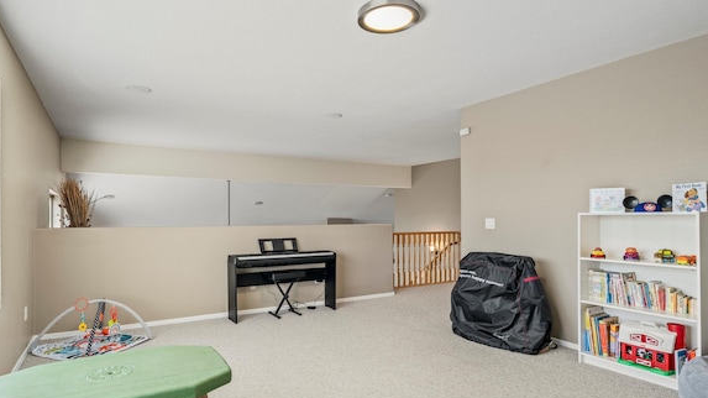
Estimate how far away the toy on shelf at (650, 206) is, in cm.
281.2
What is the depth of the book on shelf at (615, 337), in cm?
303.7
